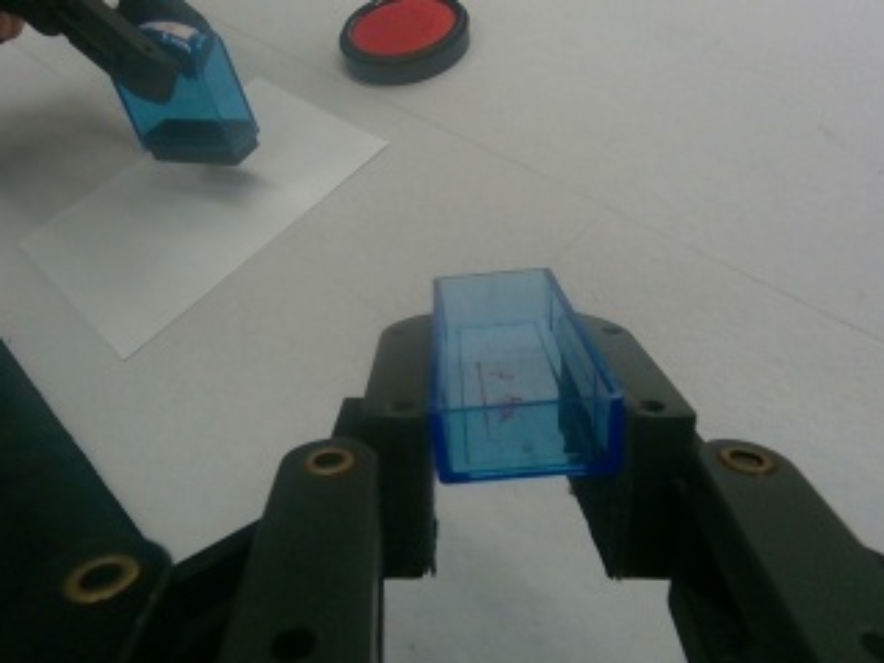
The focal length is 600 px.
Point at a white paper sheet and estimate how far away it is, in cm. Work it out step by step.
Location: (191, 222)
Endpoints: (73, 299), (311, 106)
Size in pixels = √((311 − 73)² + (299 − 106)²) = 306 px
Real size ≈ 14.4 cm
Depth = focal length × real size ÷ size in pixels = 600 × 14.4 ÷ 306 = 28.2 cm
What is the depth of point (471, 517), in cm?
17.7
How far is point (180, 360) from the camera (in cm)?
22.7
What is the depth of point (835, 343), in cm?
19.0
